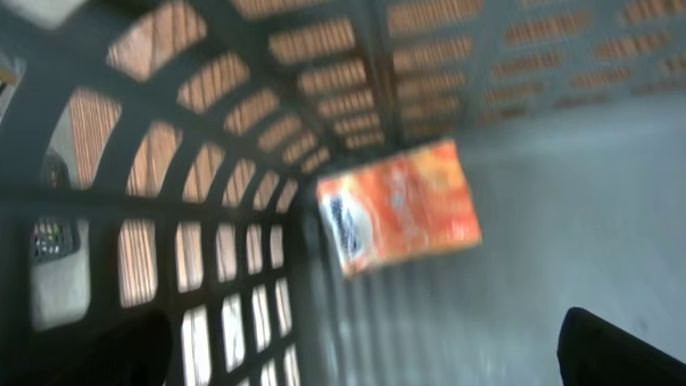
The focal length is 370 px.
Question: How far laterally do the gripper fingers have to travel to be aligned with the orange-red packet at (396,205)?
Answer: From here, 1.9 centimeters right.

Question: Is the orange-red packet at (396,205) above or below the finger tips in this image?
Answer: In the image, the orange-red packet at (396,205) is above the finger tips.

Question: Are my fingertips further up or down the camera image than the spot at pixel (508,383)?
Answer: The fingertips are further up in the camera image.

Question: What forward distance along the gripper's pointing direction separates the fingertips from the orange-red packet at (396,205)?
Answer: About 9.3 centimeters along the axis.

